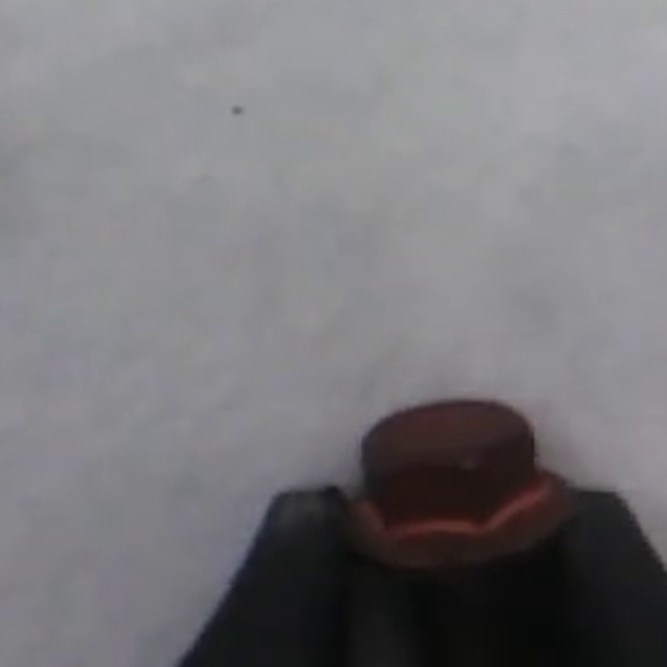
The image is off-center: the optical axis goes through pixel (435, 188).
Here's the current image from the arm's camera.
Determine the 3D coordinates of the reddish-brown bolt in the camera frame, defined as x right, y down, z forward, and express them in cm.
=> [0.1, 2.2, 10.3]
